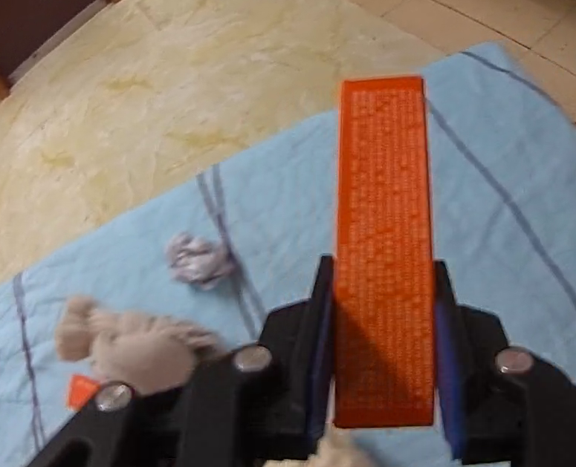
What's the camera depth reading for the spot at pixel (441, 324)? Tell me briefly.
Close to 92 mm.
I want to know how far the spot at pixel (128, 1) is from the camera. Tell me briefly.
It's about 2085 mm away.
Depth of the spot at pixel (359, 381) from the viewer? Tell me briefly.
The depth is 100 mm.
